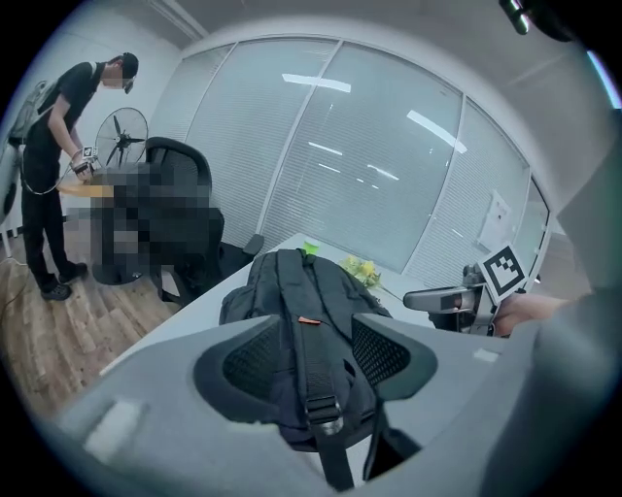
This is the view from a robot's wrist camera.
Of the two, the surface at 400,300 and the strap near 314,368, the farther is the surface at 400,300.
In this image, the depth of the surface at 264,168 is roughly 909 millimetres.
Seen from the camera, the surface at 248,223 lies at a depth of 1015 millimetres.
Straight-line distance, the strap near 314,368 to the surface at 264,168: 1075 millimetres.
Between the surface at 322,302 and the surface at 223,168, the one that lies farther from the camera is the surface at 223,168.
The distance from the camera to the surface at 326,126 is 804 millimetres.
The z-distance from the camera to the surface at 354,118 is 765 millimetres.
